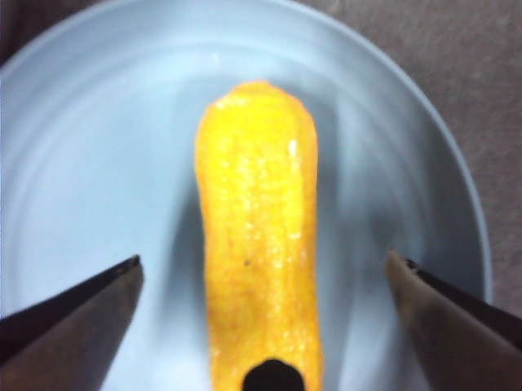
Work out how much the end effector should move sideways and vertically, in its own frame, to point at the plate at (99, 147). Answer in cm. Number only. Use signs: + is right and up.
(-7.0, 3.5)
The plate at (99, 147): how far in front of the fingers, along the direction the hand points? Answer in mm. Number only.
36
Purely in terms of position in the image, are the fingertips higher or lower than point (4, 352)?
higher
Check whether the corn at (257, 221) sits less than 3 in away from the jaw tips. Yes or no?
yes
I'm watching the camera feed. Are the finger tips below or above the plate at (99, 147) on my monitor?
below
